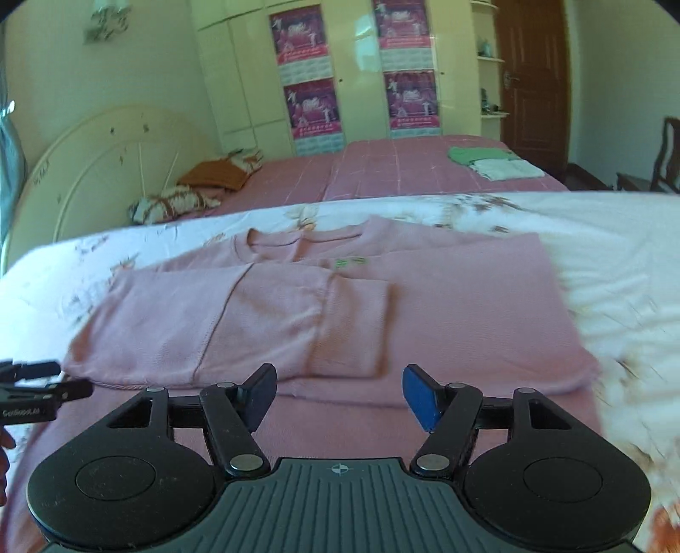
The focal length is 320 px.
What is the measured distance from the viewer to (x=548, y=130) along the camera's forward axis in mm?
2251

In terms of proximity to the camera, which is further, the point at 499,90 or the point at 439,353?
the point at 499,90

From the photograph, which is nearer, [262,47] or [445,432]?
[445,432]

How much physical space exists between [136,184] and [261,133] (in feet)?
3.920

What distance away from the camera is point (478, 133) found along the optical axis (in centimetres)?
205.7

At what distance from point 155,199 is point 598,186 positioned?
131.60 inches

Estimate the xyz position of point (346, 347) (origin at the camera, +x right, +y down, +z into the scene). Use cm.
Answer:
(0.4, 3.8, 23.6)

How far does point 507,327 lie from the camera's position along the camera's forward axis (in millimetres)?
220

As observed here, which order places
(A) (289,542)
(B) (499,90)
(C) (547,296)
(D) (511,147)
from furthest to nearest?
(D) (511,147), (B) (499,90), (C) (547,296), (A) (289,542)

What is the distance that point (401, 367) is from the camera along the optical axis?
0.702 feet

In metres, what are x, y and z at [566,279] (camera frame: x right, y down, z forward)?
(0.217, -0.017, 0.250)

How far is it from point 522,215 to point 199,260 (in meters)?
0.416

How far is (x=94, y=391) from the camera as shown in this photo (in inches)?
9.00

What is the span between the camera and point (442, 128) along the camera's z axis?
206.7cm

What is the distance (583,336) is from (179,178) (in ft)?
6.553

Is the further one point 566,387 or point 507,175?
point 507,175

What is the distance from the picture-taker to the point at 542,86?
1.986 m

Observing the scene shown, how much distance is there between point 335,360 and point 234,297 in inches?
5.40

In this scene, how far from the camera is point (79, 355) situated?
26.5 cm

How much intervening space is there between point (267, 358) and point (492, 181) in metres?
1.140

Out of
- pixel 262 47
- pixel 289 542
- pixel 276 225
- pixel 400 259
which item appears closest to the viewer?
pixel 289 542

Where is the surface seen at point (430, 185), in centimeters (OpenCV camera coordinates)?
(32.6, -40.4, 108.2)

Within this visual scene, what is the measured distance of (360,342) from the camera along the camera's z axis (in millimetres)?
238
